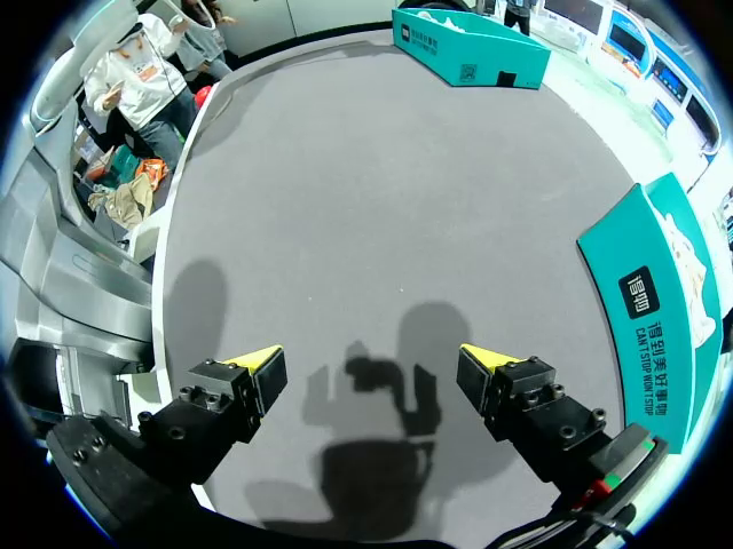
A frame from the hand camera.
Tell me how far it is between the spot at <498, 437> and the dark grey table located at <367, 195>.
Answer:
roughly 28.7 cm
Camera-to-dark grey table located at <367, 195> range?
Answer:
That's 30.1 cm.
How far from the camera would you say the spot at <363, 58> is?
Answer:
Somewhere near 49.5 cm.
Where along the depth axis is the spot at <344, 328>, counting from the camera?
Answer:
I'd say 24.1 cm.
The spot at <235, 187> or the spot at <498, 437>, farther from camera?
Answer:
The spot at <235, 187> is farther.
